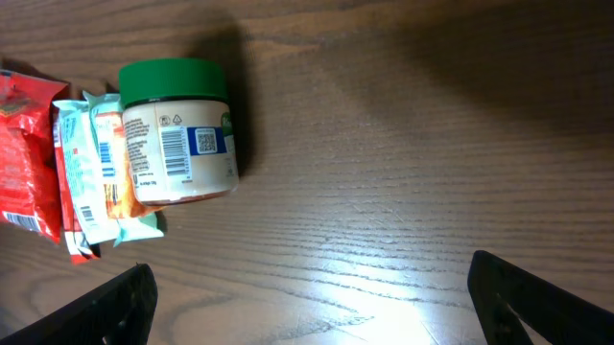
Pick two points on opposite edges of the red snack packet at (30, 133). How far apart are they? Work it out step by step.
Physical span ≈ 14.7 cm
Edge pixels: (27, 228), (33, 77)
Span in pixels = √((33 - 27)² + (228 - 77)²) = 151 px
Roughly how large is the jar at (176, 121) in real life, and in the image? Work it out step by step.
Physical span ≈ 8.4 cm
Edge pixels: (168, 58), (188, 201)
Span in pixels = √((188 - 168)² + (201 - 58)²) = 144 px
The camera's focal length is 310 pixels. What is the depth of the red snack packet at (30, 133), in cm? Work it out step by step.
Depth = focal length · physical span / span in pixels = 310 · 14.7 / 151 = 30.2 cm
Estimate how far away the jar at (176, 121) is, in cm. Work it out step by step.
Depth = focal length · physical span / span in pixels = 310 · 8.4 / 144 = 18.1 cm
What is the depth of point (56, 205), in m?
0.30
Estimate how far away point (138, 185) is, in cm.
18.4
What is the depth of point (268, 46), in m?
0.21
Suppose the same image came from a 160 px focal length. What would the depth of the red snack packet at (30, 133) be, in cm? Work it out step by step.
Depth = focal length · physical span / span in pixels = 160 · 14.7 / 151 = 15.6 cm
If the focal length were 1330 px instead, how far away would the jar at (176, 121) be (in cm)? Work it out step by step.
Depth = focal length · physical span / span in pixels = 1330 · 8.4 / 144 = 77.6 cm
